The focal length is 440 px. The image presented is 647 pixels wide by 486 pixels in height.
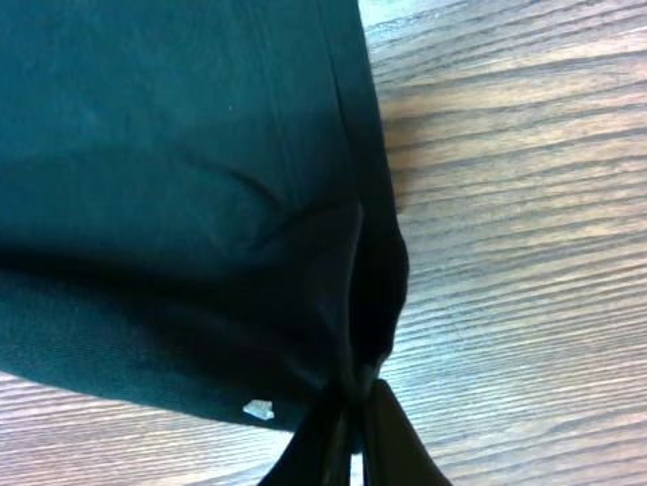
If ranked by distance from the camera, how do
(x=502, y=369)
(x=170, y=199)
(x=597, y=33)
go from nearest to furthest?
(x=597, y=33) < (x=170, y=199) < (x=502, y=369)

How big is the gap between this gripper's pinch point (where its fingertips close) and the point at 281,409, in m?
0.109

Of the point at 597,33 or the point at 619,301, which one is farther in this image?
the point at 619,301

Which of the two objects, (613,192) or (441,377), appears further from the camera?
(441,377)

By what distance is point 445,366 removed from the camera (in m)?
0.192

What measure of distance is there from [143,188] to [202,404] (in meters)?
0.097

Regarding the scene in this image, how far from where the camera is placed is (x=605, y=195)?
0.157 m

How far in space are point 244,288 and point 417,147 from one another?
0.291ft

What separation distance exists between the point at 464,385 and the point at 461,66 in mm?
136

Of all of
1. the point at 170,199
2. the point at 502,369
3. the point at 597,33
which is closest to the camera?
the point at 597,33

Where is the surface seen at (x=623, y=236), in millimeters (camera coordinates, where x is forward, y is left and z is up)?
(162, -118, 2)

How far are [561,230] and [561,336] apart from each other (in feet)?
0.165

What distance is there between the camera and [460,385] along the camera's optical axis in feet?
0.641

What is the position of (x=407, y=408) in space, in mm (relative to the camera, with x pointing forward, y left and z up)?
(202, -40, -77)

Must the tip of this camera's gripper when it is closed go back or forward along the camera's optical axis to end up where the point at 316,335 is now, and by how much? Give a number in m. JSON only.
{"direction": "forward", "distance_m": 0.092}

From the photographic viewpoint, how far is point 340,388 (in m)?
0.085

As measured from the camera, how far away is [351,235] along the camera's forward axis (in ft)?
0.552

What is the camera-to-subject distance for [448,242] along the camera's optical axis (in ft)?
0.555

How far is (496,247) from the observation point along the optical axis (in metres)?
0.169

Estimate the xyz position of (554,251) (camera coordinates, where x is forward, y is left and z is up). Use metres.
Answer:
(0.167, -0.092, -0.004)

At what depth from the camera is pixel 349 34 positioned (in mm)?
144

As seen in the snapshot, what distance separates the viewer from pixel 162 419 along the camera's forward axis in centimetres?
21.6

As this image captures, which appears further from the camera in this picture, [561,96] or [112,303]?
[112,303]

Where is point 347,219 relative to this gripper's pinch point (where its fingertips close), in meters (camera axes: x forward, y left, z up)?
(0.072, -0.003, 0.043)

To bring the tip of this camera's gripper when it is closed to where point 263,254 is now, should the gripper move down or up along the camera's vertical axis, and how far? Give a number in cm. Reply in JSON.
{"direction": "up", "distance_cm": 3.0}

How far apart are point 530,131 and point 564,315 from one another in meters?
0.080

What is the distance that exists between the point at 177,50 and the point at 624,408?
0.788ft
